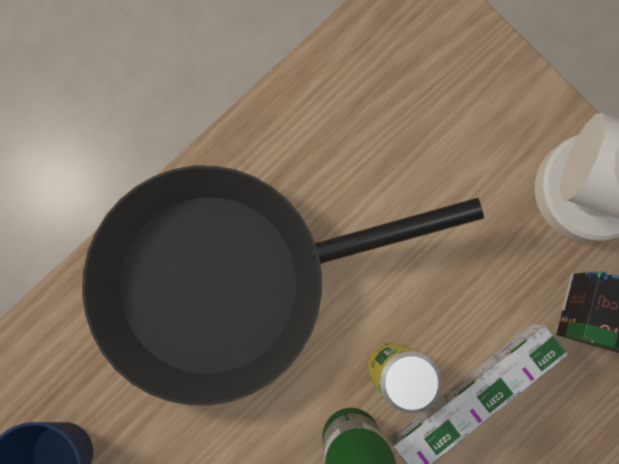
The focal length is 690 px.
(1) Looking at this photo, what's the depth of the box at <478, 395> in inches? Round it.
Solution: about 27 inches
(2) Distance from camera: which is greater, the can at <404, 377> or the pan at <217, 281>?
Solution: the pan
(3) Work out how far the point at <67, 275> is from the camera's viewpoint. In inches, please. Round it.
Solution: about 29 inches
(4) The point at <197, 277> — depth in inches? Round it.
Solution: about 29 inches
